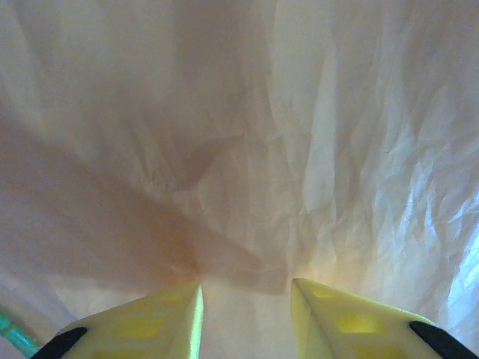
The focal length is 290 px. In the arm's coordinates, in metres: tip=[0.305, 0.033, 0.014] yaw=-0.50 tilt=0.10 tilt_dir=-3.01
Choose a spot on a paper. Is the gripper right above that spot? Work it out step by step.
Paper: pixel (242, 146)
Going straight down, the gripper lands at: (247, 283)
Error right in the picture: about -0.001 m
Error up in the picture: about 0.048 m
Picture right, in the arm's axes = (cos(yaw), sin(yaw)) = (cos(-0.50), sin(-0.50)) = (0.878, -0.479)
Picture up, in the arm's axes = (-sin(yaw), cos(yaw)) = (0.479, 0.878)
Move = error right * picture right + error up * picture up = -0.001 * (0.878, -0.479) + 0.048 * (0.479, 0.878) = (0.022, 0.043) m
Target = tip + move = (0.305, 0.033) + (0.022, 0.043) = (0.327, 0.076) m
Distance to move = sqrt(0.022^2 + 0.043^2) = 0.048 m
Lined up (within 0.02 m)? 0.048 >= 0.02, so no
